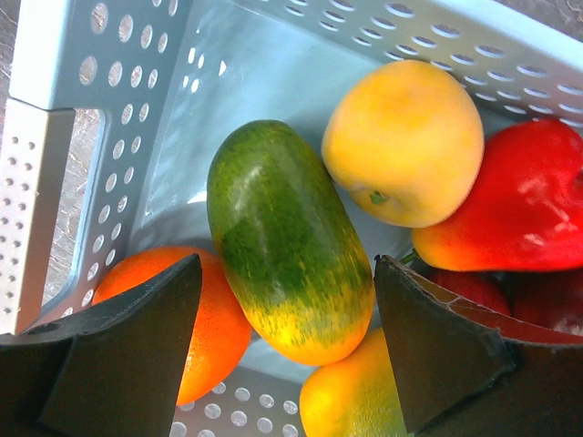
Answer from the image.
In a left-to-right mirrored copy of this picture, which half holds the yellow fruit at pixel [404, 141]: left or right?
Left.

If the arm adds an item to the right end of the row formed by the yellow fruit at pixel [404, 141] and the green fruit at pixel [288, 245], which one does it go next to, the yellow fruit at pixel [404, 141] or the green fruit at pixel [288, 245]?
The yellow fruit.

